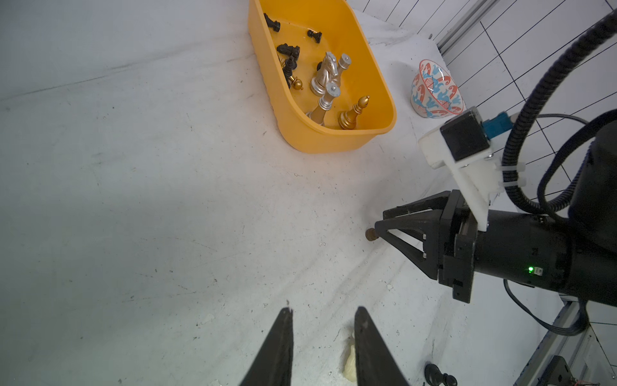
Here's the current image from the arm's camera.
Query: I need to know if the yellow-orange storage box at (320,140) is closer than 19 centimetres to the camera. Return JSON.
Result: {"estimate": false}
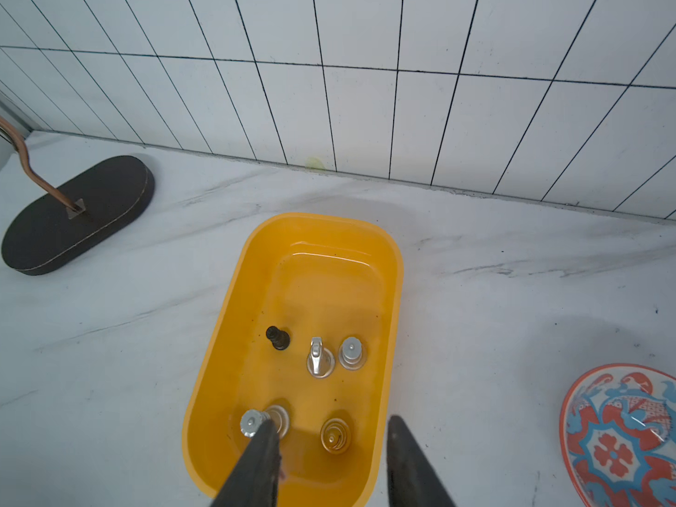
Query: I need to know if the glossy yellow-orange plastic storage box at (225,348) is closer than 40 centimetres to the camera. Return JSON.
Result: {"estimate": true}
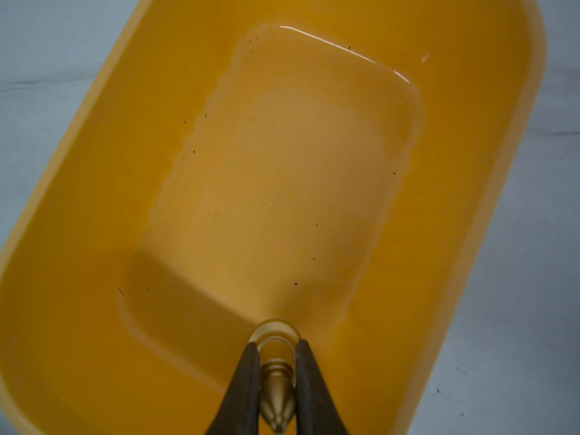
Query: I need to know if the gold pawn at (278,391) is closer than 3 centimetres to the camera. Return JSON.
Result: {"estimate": false}
